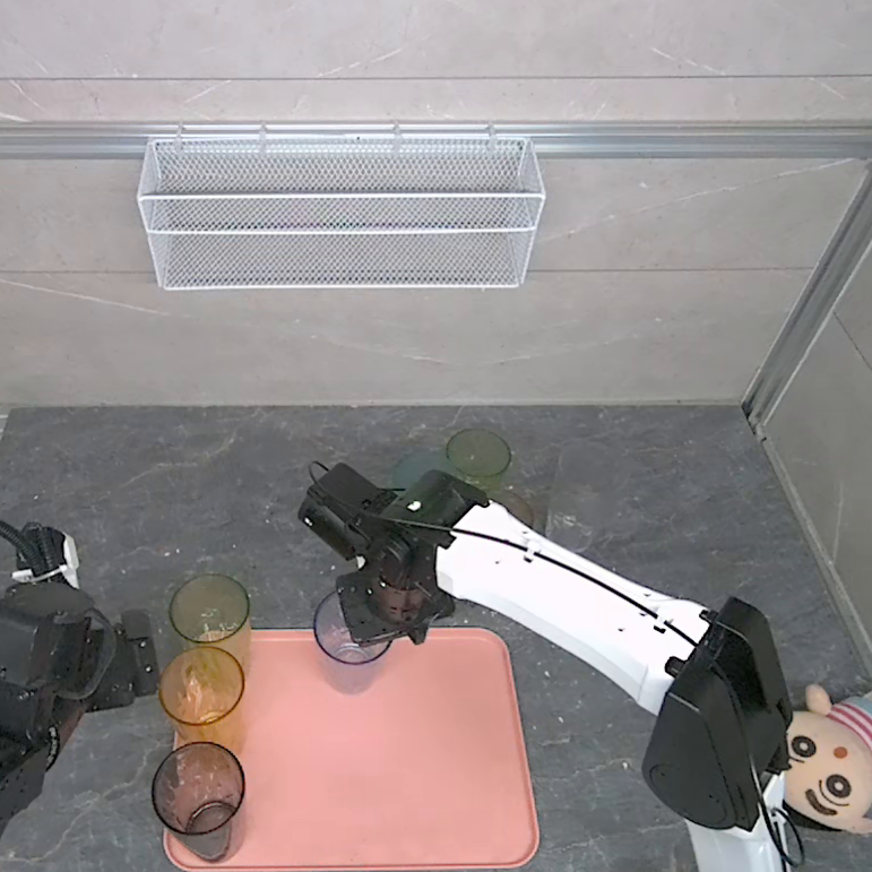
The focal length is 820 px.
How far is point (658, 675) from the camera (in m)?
0.51
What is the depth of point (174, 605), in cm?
86.2
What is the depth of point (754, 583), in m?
1.05
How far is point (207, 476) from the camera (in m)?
1.16
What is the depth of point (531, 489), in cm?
114.2
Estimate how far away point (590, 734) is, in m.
0.92
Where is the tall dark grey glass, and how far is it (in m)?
(196, 800), 0.837 m
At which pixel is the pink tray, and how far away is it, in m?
(281, 771), 0.939 m
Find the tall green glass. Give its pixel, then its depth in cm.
(201, 602), 86.3 cm
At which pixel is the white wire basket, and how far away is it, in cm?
(240, 229), 95.7 cm
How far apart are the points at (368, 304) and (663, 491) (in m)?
0.48
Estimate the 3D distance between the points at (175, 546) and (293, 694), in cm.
26.2
